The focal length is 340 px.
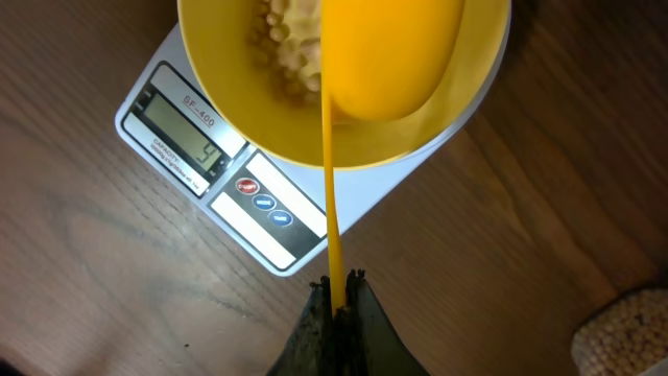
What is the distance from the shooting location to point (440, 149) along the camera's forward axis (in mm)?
214

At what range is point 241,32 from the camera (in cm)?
15.2

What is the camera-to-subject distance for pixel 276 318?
258 millimetres

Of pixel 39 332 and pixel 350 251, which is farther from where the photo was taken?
pixel 39 332

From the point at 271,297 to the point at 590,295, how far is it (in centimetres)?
22.6

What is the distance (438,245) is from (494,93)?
104mm

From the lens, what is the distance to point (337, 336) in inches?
2.58

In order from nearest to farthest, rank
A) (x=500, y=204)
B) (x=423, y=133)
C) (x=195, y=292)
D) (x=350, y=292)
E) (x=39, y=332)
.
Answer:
1. (x=350, y=292)
2. (x=423, y=133)
3. (x=500, y=204)
4. (x=195, y=292)
5. (x=39, y=332)

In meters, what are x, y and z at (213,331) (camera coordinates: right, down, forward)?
(-0.093, 0.115, 0.266)

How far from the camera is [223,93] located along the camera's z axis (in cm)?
13.8

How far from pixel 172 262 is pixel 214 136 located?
111 millimetres

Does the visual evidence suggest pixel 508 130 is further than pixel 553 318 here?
No

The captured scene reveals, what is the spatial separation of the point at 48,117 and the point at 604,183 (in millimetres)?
368

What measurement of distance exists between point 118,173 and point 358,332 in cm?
23.3

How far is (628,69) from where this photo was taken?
19.3 cm

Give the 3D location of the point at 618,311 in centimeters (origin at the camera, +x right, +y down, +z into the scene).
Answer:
(19.0, 8.3, 22.2)

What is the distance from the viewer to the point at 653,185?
0.688 feet

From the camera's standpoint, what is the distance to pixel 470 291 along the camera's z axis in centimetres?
24.0

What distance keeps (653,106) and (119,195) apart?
1.140ft

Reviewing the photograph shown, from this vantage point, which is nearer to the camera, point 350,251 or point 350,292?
point 350,292

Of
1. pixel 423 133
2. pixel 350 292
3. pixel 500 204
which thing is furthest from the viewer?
pixel 500 204

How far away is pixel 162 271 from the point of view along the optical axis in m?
0.25

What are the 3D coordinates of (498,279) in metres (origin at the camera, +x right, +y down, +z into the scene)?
(0.117, 0.065, 0.235)
